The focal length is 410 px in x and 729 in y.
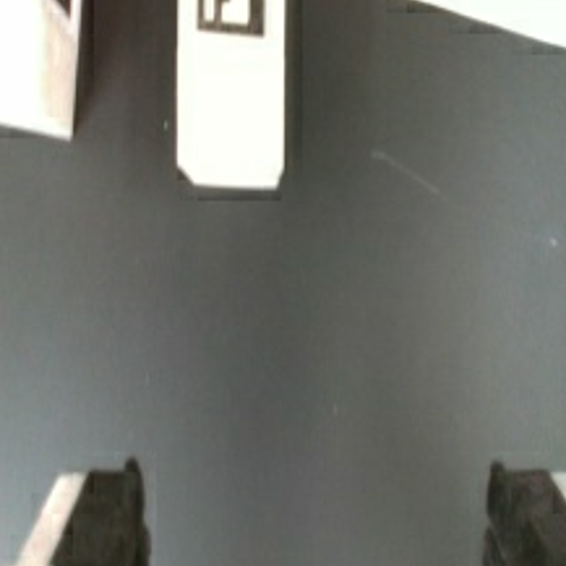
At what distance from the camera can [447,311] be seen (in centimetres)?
15.6

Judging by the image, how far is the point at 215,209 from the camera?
0.493 feet

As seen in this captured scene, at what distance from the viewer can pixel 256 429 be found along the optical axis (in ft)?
0.500

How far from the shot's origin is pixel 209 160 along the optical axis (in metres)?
0.121

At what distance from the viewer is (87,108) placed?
147 millimetres

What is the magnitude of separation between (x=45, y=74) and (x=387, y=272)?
0.120m

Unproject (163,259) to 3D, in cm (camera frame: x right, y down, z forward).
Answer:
(-4.3, -0.5, 14.9)

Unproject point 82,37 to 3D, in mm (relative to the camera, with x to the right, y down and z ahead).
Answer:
(-71, -49, 147)

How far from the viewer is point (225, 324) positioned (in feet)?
0.496

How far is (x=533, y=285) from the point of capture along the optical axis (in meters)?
0.158

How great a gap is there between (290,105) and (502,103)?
0.263ft

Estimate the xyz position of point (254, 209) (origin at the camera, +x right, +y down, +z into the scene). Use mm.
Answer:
(-11, -15, 151)

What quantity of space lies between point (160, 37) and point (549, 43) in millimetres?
146

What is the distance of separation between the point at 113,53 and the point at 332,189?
8.3 centimetres

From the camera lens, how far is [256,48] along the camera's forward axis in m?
0.120

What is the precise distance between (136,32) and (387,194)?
97mm

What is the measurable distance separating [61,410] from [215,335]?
5.6 cm

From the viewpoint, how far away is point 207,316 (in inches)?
5.93
